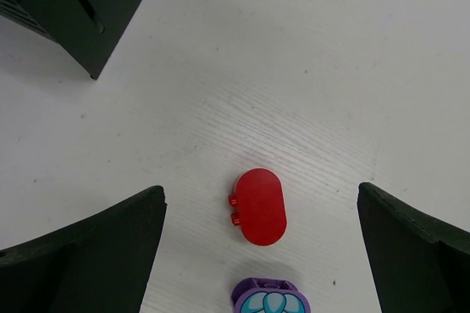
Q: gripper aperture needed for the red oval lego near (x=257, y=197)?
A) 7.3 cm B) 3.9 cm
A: B) 3.9 cm
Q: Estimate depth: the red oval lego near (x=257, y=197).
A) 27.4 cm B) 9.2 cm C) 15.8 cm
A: A) 27.4 cm
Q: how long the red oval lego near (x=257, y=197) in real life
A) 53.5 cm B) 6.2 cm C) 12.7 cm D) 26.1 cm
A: B) 6.2 cm
